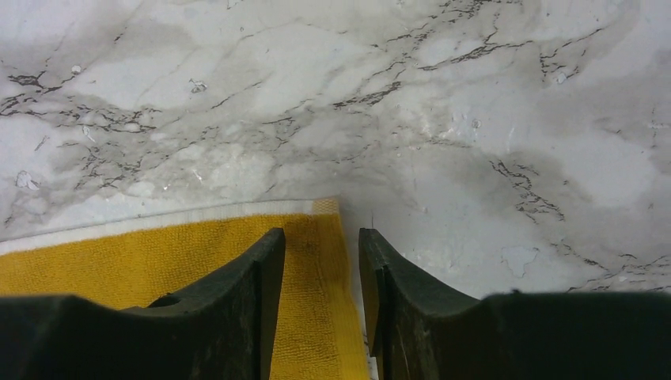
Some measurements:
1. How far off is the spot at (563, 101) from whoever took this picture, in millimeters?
147 mm
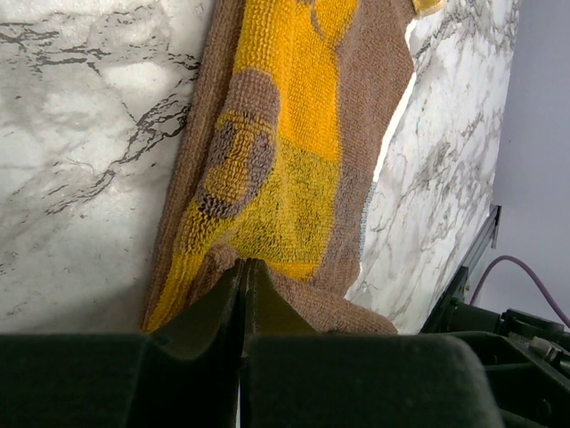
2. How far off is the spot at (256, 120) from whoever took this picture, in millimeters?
120 mm
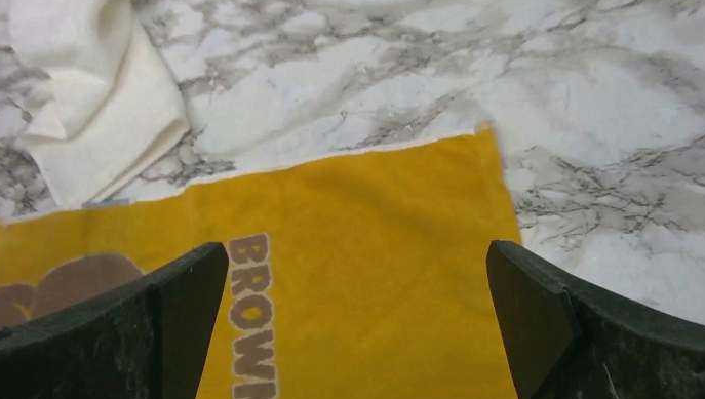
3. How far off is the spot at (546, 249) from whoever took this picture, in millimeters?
304 mm
